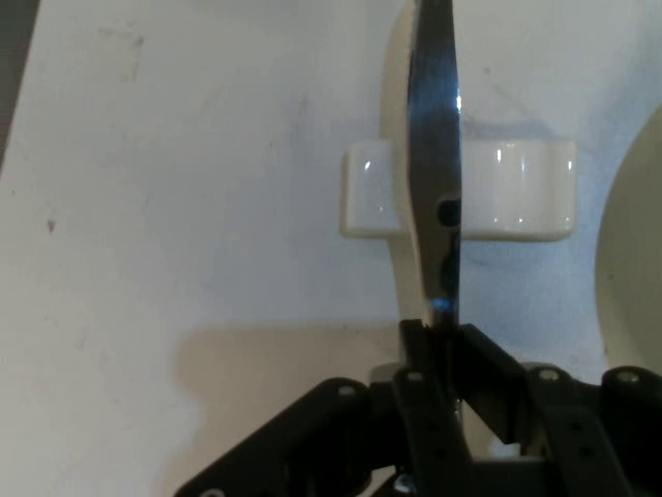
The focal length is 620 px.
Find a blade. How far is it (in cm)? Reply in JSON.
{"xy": [432, 106], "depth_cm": 15.2}
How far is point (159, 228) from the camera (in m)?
0.234
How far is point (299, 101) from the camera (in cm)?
23.0
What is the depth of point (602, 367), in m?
0.208
